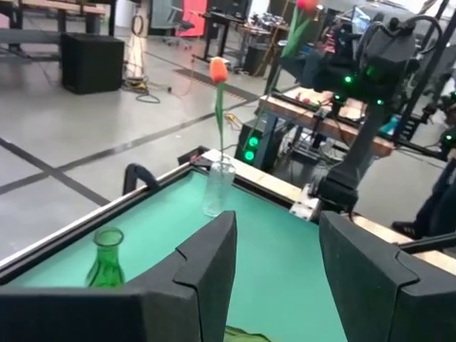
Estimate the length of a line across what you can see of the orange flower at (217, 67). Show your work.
Real size ≈ 4.5 cm
Edge pixels: (217, 57), (219, 82)
Size in the image = sqrt((219 - 217)^2 + (82 - 57)^2) = 25 px
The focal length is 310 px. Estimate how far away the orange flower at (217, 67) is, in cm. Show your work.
Depth = focal length * real size / size in the image = 310 * 4.5 / 25 = 55.8 cm
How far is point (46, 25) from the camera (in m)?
3.432
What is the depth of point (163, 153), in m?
2.686
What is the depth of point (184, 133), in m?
3.148
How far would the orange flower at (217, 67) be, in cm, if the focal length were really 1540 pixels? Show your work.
Depth = focal length * real size / size in the image = 1540 * 4.5 / 25 = 277.2 cm
